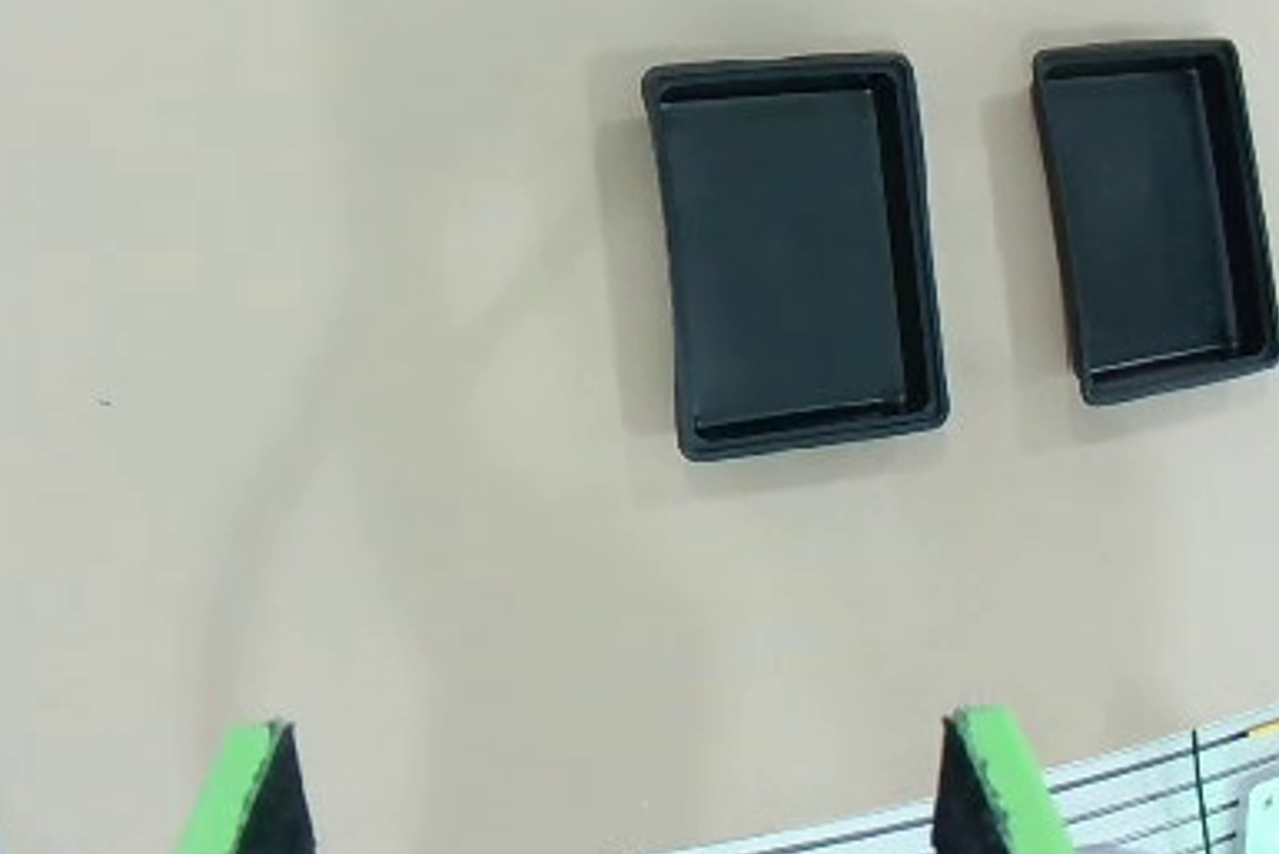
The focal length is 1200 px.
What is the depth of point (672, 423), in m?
0.598
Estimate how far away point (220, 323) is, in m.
0.564
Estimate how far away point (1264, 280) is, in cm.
61.5
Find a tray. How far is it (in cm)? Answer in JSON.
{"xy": [788, 157], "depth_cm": 59.9}
